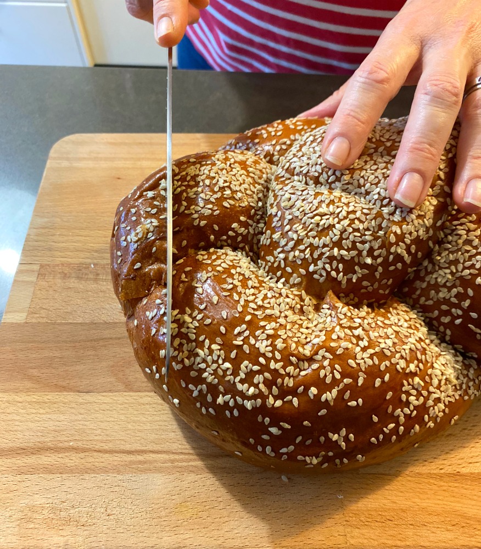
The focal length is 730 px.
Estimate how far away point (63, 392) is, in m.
0.47
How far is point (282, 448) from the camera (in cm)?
39.9
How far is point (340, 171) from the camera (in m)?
0.42
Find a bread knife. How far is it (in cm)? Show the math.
Position in the image: (168, 215)
Endpoints: (165, 380), (171, 48)
Span in pixels = √((171 − 165)² + (380 − 48)²) = 332 px
Actual span ≈ 17.5 cm
Depth = focal length × actual span ÷ span in pixels = 730 × 17.5 ÷ 332 = 38.5 cm
